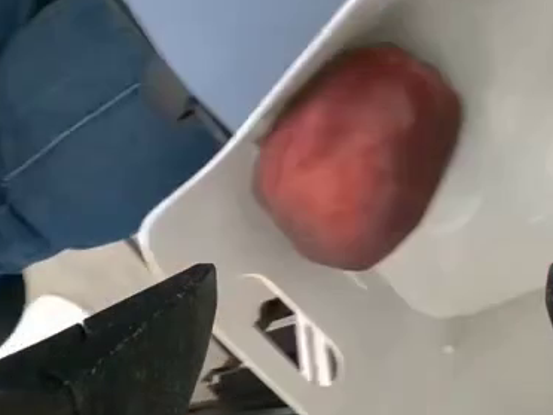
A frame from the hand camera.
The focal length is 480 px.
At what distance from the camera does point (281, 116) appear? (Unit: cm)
I'd estimate 16.1 centimetres.

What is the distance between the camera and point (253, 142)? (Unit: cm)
16.8 centimetres from the camera.

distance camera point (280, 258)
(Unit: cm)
19.7 centimetres from the camera.

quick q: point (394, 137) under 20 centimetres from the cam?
Yes

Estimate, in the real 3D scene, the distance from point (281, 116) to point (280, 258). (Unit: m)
Roughly 0.062 metres in a straight line.

